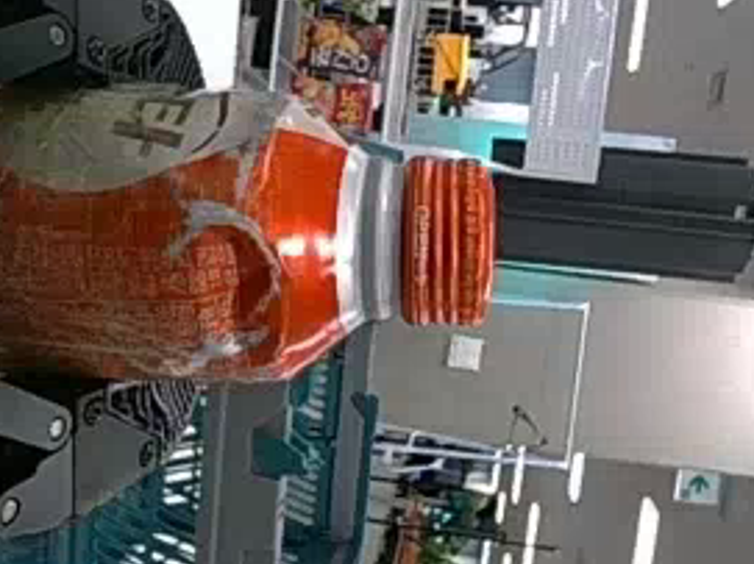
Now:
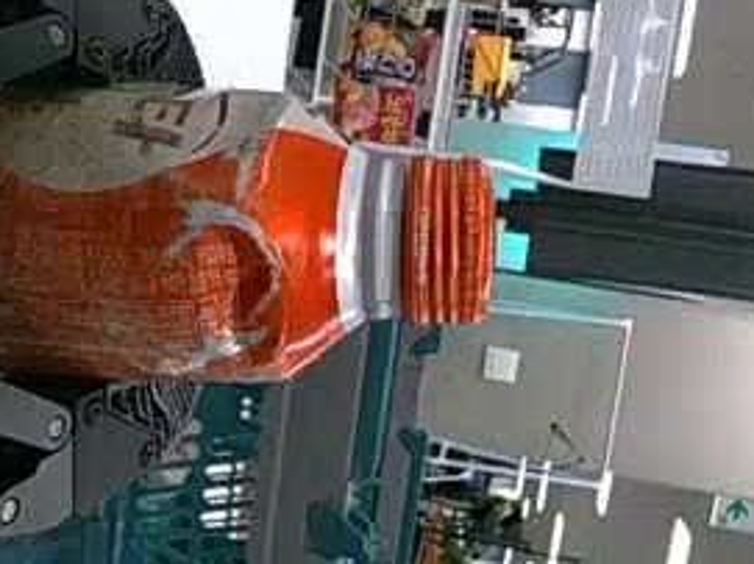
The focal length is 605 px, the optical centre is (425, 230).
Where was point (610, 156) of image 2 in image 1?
[558, 145]
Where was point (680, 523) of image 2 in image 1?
[648, 502]
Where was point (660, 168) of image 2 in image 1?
[607, 154]
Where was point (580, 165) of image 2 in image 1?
[529, 154]
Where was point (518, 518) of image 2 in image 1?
[494, 510]
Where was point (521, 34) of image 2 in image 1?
[480, 32]
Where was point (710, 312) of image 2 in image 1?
[660, 292]
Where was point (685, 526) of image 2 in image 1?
[653, 504]
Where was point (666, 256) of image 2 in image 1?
[615, 239]
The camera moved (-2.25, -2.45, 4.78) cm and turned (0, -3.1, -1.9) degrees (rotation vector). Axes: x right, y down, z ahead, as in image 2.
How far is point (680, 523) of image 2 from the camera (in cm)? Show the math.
Match in image 1: (648, 502)
Lens distortion: small
With the camera's turn undone = (648, 502) rotated by (0, 3.1, 1.9) degrees = (677, 516)
Disparity in y = 516 − 523 = -7 px, too small to triangulate
Estimated depth ≈ 413.2 cm
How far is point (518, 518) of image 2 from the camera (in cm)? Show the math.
Match in image 1: (494, 510)
Lens distortion: small
With the camera's turn undone = (494, 510) rotated by (0, 3.1, 1.9) degrees = (518, 515)
Disparity in y = 515 − 518 = -3 px, too small to triangulate
Estimated depth ≈ 744.9 cm
